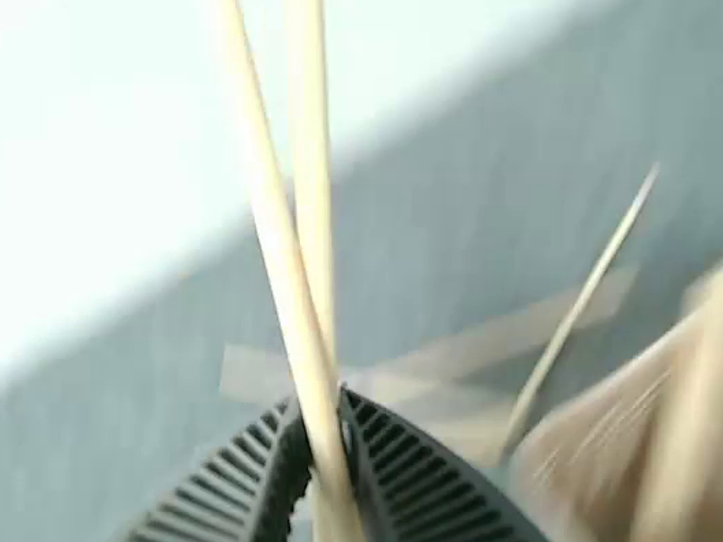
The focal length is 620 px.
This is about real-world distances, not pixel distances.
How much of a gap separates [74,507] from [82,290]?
13.6 cm

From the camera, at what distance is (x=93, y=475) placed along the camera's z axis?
353mm

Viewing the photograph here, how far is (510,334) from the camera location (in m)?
0.357

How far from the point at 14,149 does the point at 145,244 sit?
12.6cm

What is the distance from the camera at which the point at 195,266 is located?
0.406 metres

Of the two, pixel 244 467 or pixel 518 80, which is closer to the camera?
pixel 244 467

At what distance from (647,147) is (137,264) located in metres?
0.342

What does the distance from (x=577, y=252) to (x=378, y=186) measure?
0.132 metres

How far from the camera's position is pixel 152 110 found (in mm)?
451

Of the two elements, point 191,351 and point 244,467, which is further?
point 191,351

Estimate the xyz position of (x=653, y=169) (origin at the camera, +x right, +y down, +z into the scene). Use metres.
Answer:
(0.186, -0.065, 0.400)

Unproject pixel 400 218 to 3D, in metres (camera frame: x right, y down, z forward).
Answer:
(0.025, -0.034, 0.399)

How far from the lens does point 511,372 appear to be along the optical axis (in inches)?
13.62

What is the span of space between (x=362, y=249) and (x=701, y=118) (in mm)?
239

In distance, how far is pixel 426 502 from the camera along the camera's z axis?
91 mm

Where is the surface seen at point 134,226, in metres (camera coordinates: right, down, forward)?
(-0.154, -0.030, 0.427)

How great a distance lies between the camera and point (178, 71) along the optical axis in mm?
453

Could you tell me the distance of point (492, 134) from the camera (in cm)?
42.1

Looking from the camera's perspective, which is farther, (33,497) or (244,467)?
(33,497)

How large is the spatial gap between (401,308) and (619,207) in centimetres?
15.2

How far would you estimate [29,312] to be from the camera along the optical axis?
406 mm
